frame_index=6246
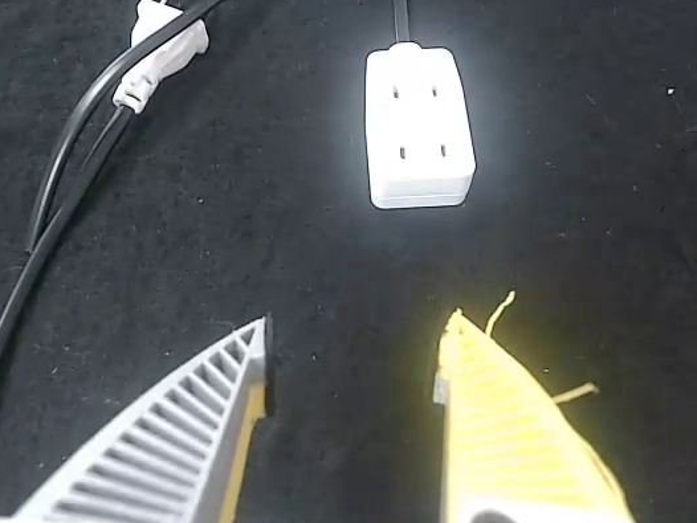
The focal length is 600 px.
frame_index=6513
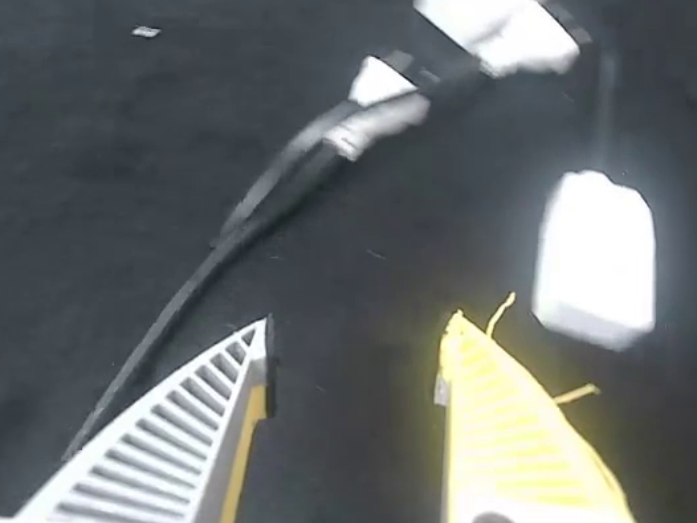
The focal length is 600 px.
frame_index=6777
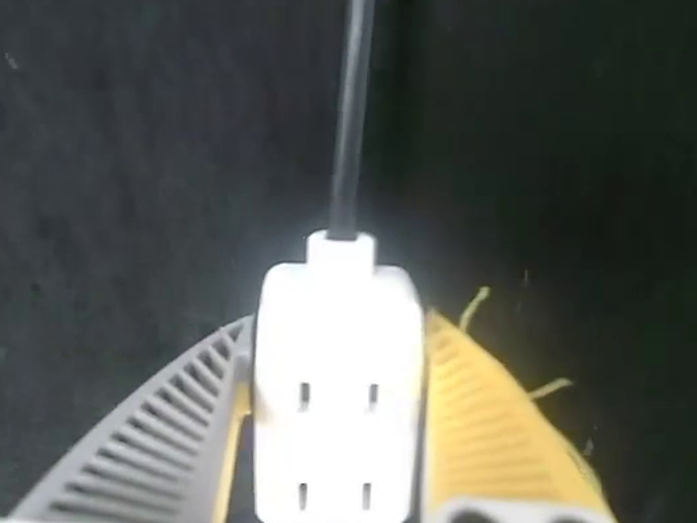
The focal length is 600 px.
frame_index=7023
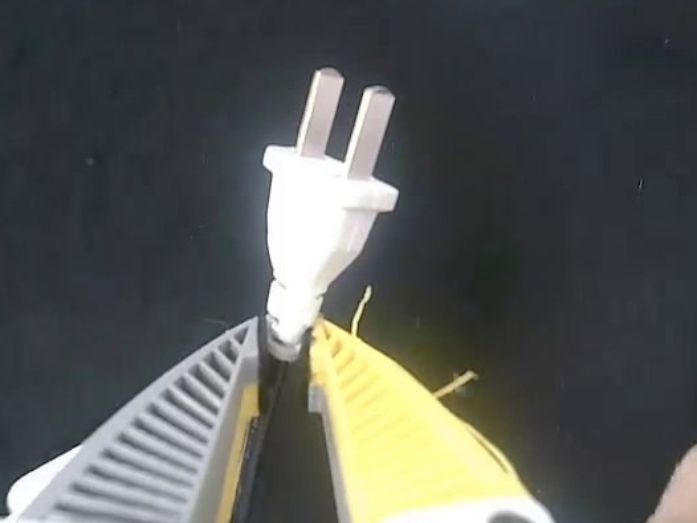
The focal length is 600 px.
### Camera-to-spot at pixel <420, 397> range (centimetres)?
10.5 centimeters

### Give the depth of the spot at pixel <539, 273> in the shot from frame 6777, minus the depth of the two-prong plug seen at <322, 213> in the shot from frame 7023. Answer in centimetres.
2.7 centimeters

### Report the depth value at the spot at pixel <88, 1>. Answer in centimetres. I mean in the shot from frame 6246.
21.8 centimeters

